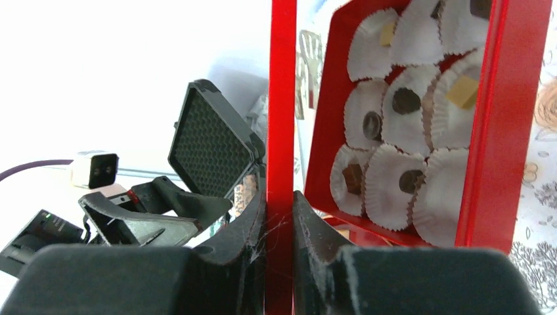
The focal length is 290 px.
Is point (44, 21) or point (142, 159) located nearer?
point (44, 21)

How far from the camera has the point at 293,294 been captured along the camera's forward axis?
104 millimetres

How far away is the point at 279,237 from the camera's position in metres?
0.117

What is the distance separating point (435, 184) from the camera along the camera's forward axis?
248 mm

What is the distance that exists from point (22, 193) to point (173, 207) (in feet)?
2.510

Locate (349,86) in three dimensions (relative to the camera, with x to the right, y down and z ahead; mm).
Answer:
(89, -97, 368)

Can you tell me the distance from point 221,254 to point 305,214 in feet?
0.222

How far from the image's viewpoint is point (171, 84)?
2.188 ft

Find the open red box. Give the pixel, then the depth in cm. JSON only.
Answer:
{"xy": [492, 131], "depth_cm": 18.4}

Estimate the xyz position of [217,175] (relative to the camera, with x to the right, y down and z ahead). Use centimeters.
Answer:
(-15.4, 3.6, 69.1)

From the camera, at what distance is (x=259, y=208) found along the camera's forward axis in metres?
0.113

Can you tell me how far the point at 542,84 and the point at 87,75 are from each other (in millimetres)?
749

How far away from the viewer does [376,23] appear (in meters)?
0.338

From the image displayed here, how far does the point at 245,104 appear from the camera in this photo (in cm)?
76.8

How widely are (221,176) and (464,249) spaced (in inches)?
26.45

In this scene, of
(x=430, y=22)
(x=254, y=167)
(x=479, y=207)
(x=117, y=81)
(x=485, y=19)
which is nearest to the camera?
(x=479, y=207)

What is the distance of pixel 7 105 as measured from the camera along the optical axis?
2.202 ft

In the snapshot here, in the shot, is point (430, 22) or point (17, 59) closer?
point (430, 22)
